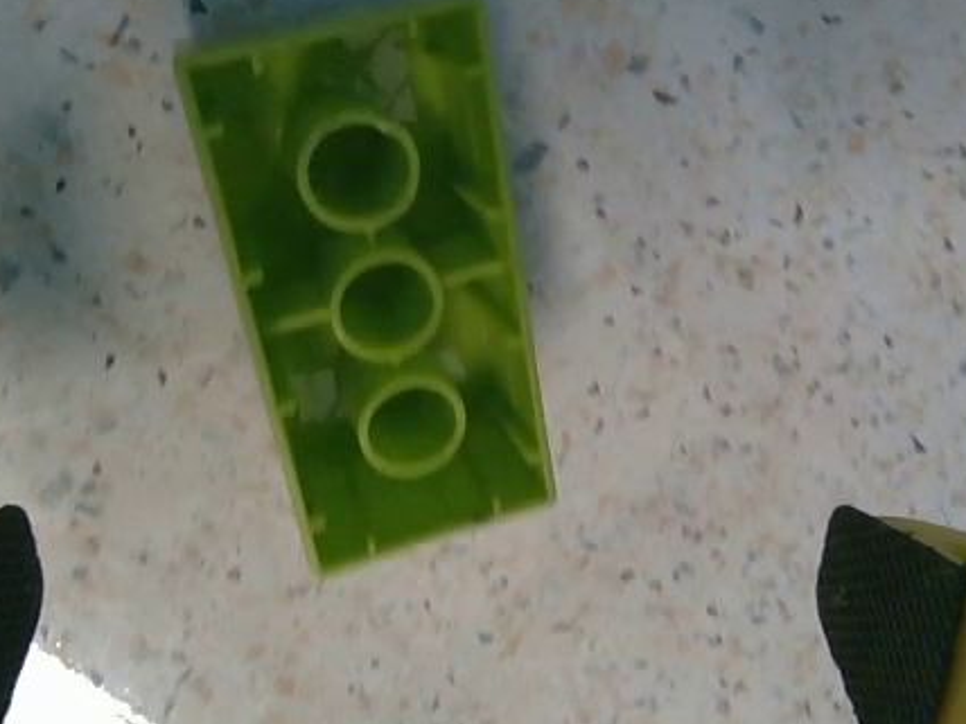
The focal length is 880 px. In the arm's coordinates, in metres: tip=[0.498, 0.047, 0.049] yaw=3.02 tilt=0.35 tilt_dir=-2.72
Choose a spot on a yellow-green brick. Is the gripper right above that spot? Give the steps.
Yellow-green brick: at (369, 305)
Going straight down, the gripper lands at: (390, 477)
Offset right in the image ≈ -0.002 m
Offset up in the image ≈ 0.021 m
Image right, in the arm's axes = (cos(yaw), sin(yaw)) = (cos(3.02), sin(3.02)) = (-0.993, 0.121)
Image up, in the arm's axes = (-sin(yaw), cos(yaw)) = (-0.121, -0.993)
Move = offset right * image right + offset up * image up = -0.002 * (-0.993, 0.121) + 0.021 * (-0.121, -0.993) = (-0.001, -0.021) m
Goal = tip + move = (0.498, 0.047) + (-0.001, -0.021) = (0.497, 0.026) m
Length of the move = sqrt((-0.001)^2 + (-0.021)^2) = 0.021 m
Lined up (within 0.02 m)? 0.021 >= 0.02, so no
